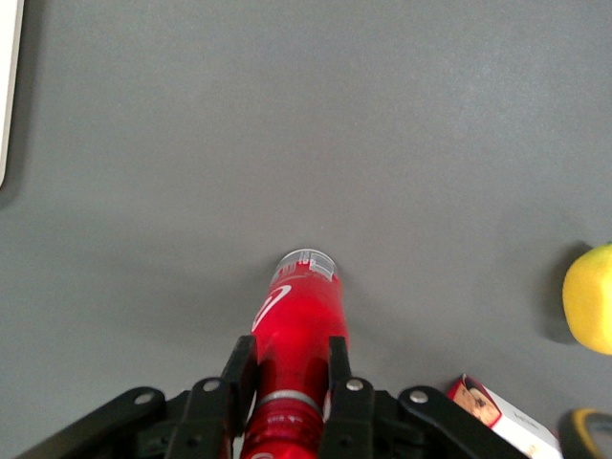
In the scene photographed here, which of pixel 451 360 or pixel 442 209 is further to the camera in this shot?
pixel 451 360

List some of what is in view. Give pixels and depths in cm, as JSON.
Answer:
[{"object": "coke bottle", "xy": [298, 330], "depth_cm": 17.2}]

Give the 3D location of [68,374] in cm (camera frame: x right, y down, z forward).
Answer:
(-21.1, 12.6, 31.8)

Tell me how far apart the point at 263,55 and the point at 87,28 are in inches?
5.15

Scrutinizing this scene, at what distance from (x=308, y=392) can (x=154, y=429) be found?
0.059 metres

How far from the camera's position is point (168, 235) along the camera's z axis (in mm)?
295

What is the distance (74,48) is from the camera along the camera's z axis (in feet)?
0.889

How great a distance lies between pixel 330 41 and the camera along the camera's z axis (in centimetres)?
26.9

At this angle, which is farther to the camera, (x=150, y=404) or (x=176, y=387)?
(x=176, y=387)

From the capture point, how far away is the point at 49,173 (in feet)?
0.943

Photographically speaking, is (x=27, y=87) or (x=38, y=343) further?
(x=38, y=343)

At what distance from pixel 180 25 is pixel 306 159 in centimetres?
13.4

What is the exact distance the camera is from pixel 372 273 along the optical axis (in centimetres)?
30.0

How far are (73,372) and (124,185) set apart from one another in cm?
17.3

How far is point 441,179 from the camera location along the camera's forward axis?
28.6 cm

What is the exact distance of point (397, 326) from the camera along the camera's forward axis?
1.011 feet

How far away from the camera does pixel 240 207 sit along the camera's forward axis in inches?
11.45

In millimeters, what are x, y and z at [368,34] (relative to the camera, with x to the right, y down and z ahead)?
(42, -143, 268)
